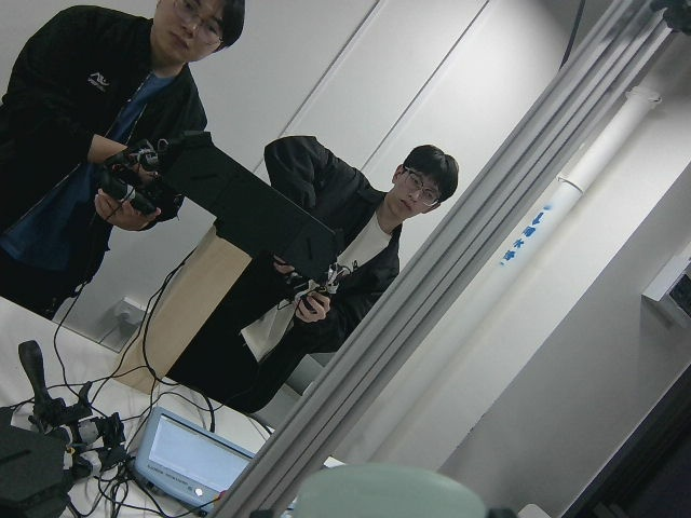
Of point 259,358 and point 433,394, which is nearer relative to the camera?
point 259,358

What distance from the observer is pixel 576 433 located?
2.518 metres

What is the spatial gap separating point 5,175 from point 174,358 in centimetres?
63.8

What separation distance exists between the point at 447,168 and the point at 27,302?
3.974 feet

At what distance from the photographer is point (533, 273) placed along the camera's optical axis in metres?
2.480

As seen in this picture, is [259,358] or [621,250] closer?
[259,358]

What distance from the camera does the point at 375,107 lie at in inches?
93.20

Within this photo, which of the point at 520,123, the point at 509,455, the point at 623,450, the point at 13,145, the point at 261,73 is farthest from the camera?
the point at 623,450

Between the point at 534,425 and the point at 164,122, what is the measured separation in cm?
210.6

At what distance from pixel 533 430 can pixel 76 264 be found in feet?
6.905

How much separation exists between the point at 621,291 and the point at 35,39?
2.377 metres

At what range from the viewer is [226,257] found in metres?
1.076

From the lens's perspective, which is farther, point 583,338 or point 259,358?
point 583,338

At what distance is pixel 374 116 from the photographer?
2.379 m

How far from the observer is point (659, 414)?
259.8cm

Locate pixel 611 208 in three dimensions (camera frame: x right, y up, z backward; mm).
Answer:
(1235, 248, -2335)

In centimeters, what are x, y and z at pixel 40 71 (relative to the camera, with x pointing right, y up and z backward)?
(-71.6, 44.6, -117.1)

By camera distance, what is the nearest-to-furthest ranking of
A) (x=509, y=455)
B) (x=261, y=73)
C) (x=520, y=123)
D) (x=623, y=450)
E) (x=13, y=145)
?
(x=520, y=123) < (x=13, y=145) < (x=261, y=73) < (x=509, y=455) < (x=623, y=450)

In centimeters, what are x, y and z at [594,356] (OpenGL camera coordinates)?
(117.6, -44.9, -237.9)

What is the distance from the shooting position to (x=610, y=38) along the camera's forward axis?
1.627ft

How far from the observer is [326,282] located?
48.45 inches

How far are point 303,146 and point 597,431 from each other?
2193mm

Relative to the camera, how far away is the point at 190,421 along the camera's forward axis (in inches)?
43.93
